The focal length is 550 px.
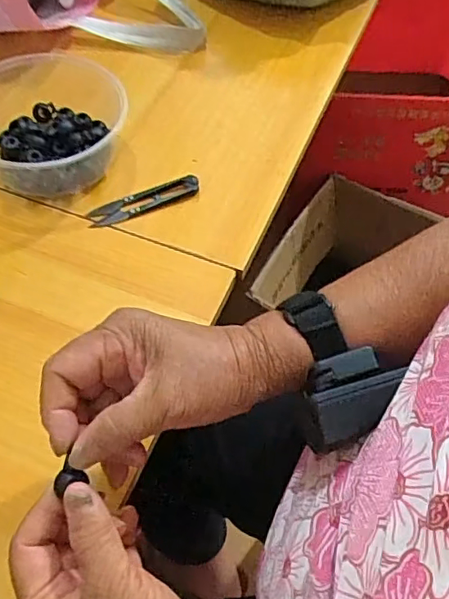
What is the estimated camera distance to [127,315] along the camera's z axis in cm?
29.2

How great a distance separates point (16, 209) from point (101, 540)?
0.328 m

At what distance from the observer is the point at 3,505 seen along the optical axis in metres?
0.350

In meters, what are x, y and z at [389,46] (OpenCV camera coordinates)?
(0.343, -0.521, 1.208)

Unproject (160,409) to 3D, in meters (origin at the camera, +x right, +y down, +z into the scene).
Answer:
(-0.032, 0.055, 0.273)

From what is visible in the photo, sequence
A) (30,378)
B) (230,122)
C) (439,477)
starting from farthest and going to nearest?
(230,122) > (30,378) > (439,477)

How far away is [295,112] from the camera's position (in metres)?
0.585

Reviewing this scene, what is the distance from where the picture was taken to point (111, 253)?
0.470 meters

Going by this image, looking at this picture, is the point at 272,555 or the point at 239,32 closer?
the point at 272,555

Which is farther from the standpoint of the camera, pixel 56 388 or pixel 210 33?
pixel 210 33

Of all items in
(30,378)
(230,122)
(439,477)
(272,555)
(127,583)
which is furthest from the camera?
(230,122)

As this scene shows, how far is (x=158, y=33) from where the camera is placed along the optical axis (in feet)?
2.052

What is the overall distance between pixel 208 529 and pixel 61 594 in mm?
377

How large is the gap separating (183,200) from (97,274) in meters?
0.106

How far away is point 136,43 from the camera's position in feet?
2.053

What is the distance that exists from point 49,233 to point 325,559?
1.156ft

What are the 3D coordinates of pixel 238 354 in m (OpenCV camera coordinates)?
(0.007, 0.030, 0.296)

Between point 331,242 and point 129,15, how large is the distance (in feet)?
1.612

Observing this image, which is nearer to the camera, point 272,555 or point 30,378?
point 272,555

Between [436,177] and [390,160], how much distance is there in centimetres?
9.3

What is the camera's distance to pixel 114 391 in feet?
1.024

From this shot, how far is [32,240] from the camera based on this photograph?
477 millimetres

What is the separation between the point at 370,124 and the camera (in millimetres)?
874
